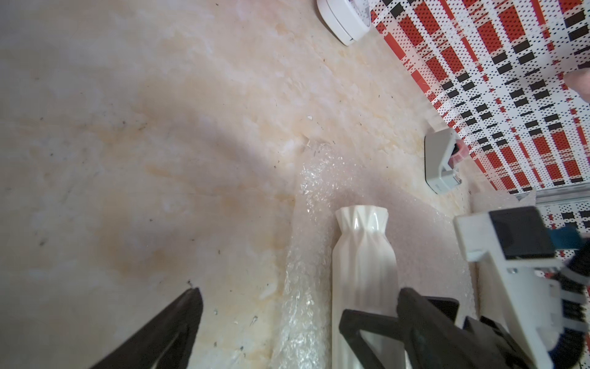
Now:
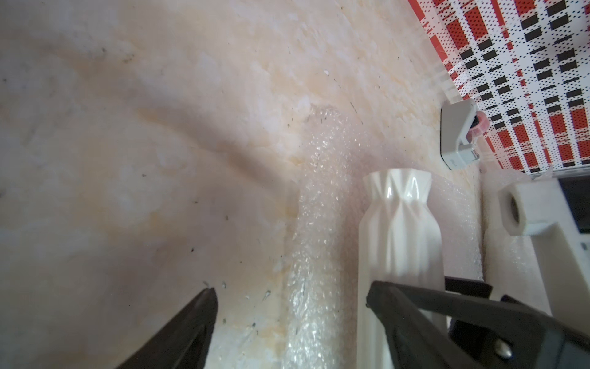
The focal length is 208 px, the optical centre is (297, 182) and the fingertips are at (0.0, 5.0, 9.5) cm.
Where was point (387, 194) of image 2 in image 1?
[354, 226]
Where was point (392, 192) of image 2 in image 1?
[358, 224]
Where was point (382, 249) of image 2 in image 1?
[352, 272]
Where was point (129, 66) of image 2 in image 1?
[143, 132]
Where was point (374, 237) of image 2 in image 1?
[345, 262]
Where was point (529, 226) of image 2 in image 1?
[468, 254]
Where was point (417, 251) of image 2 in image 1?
[377, 274]
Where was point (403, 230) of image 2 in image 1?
[367, 256]
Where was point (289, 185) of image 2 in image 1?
[275, 220]
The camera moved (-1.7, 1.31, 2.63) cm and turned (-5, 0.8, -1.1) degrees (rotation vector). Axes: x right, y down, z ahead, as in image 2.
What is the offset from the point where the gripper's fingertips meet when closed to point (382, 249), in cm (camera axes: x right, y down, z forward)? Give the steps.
Same point in image 1: (352, 272)
Lens distortion: small
With the camera's turn undone = (352, 272) rotated by (5, -0.8, 1.1) degrees = (346, 252)
Shift in x = 346 − 382 = -36 px
Pixels from centre = 346 − 297 = 49 px
Depth = (focal length × move right − pixels from centre × move ahead) / shift = (208 × (-1.7) − 49 × 2.63) / (-36) = (-353.6 − 128.87) / (-36) = -482.47 / (-36) = 13.4 cm
Right of the camera ≈ 5.5 cm
Down from the camera ≈ 4.1 cm
Offset = (right, down, depth) − fingertips = (5.5, 4.1, 13.4) − (0.0, 5.0, 9.5) = (5.5, -0.9, 3.9) cm
Would closing now pinch that exact spot? no
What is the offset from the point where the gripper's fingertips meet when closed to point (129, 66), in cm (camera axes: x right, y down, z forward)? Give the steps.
Same point in image 1: (143, 132)
Lens distortion: small
With the camera's turn undone = (143, 132) rotated by (5, -0.8, 1.1) degrees = (136, 109)
Shift in y = 109 − 66 = 43 px
Pixels from centre = 109 − 182 = -73 px
Depth = (focal length × move down − pixels from centre × move ahead) / shift = (208 × 1.31 − (-73) × 2.63) / 43 = (272.48 − (-191.99)) / 43 = 464.47 / 43 = 10.8 cm
Right of the camera ≈ -8.8 cm
Down from the camera ≈ -5.7 cm
Offset = (right, down, depth) − fingertips = (-8.8, -5.7, 10.8) − (0.0, 5.0, 9.5) = (-8.8, -10.7, 1.3) cm
Would closing now pinch that exact spot? no
